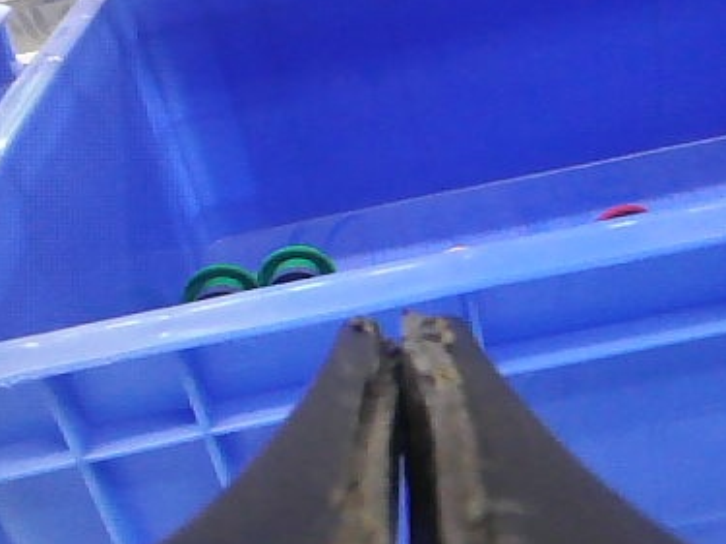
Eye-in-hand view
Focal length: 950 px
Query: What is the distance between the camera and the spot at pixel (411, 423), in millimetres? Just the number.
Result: 97
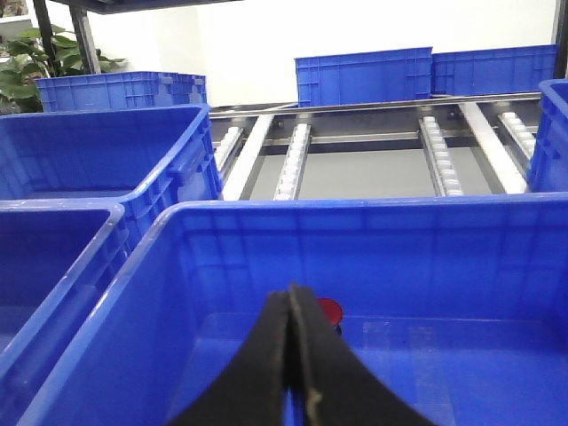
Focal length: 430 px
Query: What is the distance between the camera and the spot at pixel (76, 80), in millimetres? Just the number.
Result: 1538
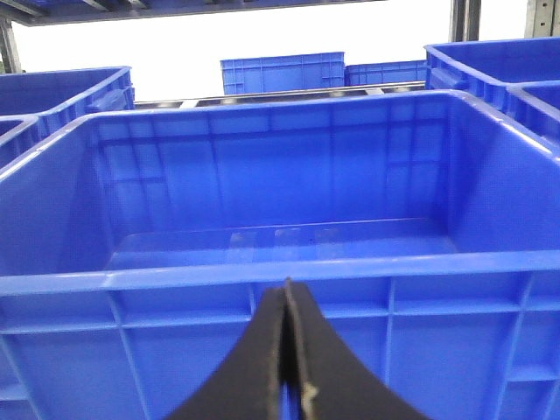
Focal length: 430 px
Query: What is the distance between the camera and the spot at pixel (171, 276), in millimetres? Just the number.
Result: 205
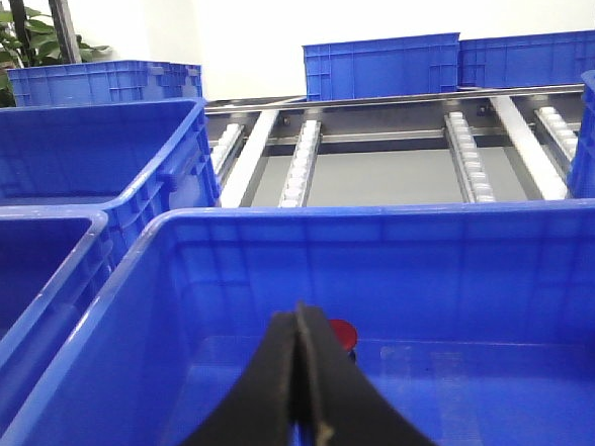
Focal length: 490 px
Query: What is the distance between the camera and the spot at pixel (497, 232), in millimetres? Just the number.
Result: 423
